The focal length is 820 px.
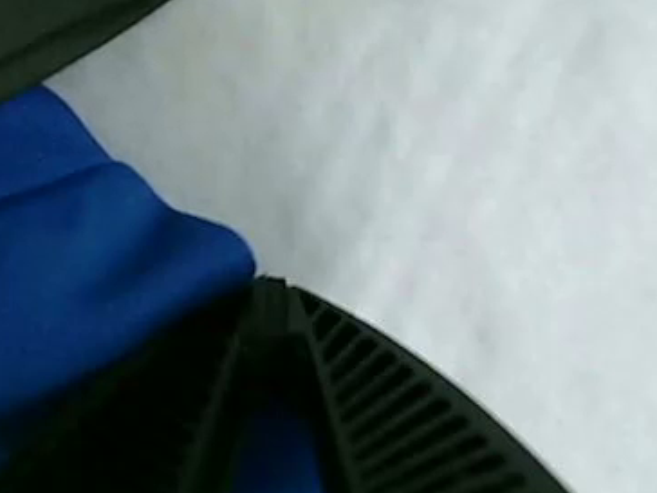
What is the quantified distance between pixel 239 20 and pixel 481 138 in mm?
41

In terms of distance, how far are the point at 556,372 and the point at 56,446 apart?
0.079 meters

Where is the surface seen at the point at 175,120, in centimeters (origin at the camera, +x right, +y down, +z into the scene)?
(-2.3, -1.9, 12.4)

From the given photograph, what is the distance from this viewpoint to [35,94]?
109 mm

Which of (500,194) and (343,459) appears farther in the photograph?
(500,194)

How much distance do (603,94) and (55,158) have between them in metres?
0.080

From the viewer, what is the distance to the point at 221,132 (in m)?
0.124

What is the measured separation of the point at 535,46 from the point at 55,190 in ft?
0.235

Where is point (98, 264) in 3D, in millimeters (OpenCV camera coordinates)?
(-31, 2, 109)

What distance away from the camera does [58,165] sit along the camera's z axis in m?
0.108

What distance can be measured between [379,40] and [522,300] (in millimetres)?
47

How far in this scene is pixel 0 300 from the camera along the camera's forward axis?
0.343 feet

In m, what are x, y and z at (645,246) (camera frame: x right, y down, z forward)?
(0.049, 0.000, 0.129)

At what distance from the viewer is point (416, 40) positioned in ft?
0.396

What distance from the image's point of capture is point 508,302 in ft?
0.431

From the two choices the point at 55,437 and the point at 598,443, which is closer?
the point at 55,437

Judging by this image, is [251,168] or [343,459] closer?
[343,459]

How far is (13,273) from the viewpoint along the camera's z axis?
4.14 inches

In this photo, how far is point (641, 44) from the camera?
12.1cm

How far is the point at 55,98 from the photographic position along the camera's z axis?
110 millimetres

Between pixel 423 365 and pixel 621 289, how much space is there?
0.042 meters
